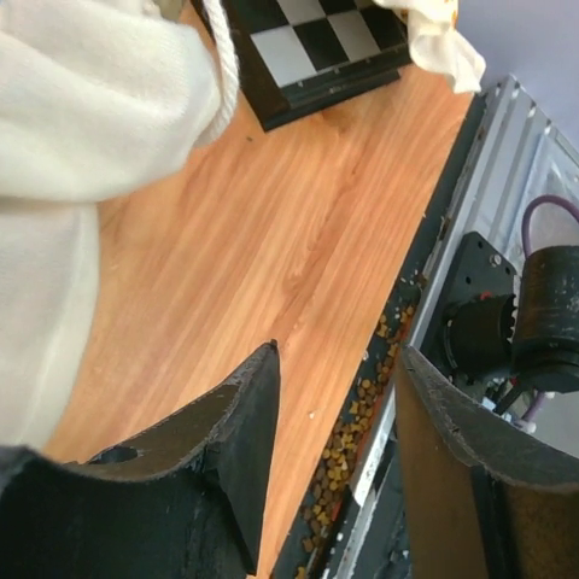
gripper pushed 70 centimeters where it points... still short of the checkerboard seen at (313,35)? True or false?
false
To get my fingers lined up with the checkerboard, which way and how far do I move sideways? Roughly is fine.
Lining my fingers up with the checkerboard takes a sideways move of 2 centimeters left.
